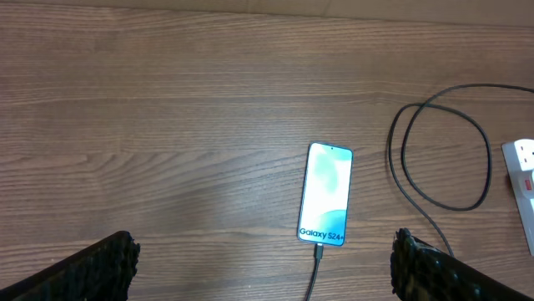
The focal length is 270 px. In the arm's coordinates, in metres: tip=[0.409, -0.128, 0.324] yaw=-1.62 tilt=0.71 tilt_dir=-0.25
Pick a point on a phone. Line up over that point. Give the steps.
Phone: pixel (329, 165)
Where the gripper would land: (230, 222)
Gap right in the image ≈ 0.158 m
Gap up in the image ≈ 0.091 m
Image right, in the arm's axes = (cos(yaw), sin(yaw)) = (cos(-1.62), sin(-1.62)) = (-0.049, -0.999)
Image up, in the arm's axes = (-sin(yaw), cos(yaw)) = (0.999, -0.049)
Move = gap right * image right + gap up * image up = 0.158 * (-0.049, -0.999) + 0.091 * (0.999, -0.049) = (0.083, -0.162) m
New position = tip + move = (0.409, -0.128) + (0.083, -0.162) = (0.492, -0.290) m
Length of the move = sqrt(0.083^2 + (-0.162)^2) = 0.182 m
Lined up already (within 0.02 m)? 0.182 >= 0.02, so no
